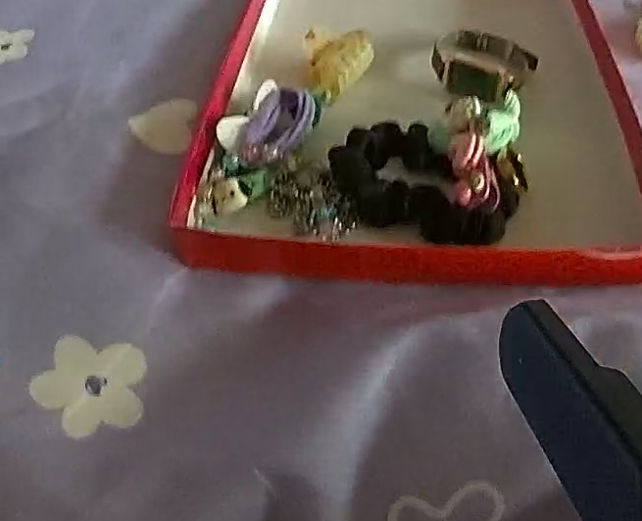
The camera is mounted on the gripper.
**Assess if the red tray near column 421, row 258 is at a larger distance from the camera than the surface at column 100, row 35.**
no

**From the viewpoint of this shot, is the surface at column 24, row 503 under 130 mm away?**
no

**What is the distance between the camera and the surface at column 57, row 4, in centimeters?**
about 36.7 cm

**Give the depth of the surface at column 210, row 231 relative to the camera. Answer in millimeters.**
about 240 mm

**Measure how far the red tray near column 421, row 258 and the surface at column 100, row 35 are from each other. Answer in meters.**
about 0.254 m

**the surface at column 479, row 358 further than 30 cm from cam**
no

